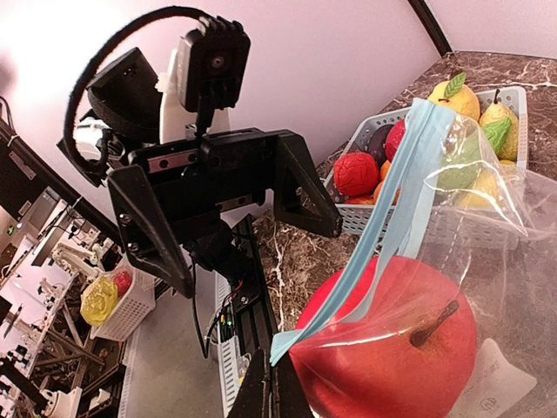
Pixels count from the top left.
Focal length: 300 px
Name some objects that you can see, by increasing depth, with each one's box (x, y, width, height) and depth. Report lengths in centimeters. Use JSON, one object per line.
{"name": "yellow fruit", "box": [479, 90, 40, 71], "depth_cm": 28.0}
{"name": "yellow fruit", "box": [428, 81, 52, 41], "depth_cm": 29.7}
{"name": "red fruit", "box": [386, 119, 20, 43], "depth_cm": 33.0}
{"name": "orange fruit", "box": [380, 160, 12, 21], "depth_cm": 39.2}
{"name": "red fruit", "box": [333, 152, 46, 45], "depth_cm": 39.9}
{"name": "gray plastic basket", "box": [324, 86, 204, 161], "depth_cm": 39.9}
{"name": "red apple", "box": [344, 194, 30, 12], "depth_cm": 40.4}
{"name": "dark purple fruit", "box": [367, 125, 26, 42], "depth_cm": 44.5}
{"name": "yellow plastic bag", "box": [80, 276, 38, 51], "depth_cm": 70.8}
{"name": "white plastic basket", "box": [91, 266, 65, 75], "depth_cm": 75.6}
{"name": "red fruit", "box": [114, 271, 18, 26], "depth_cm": 76.3}

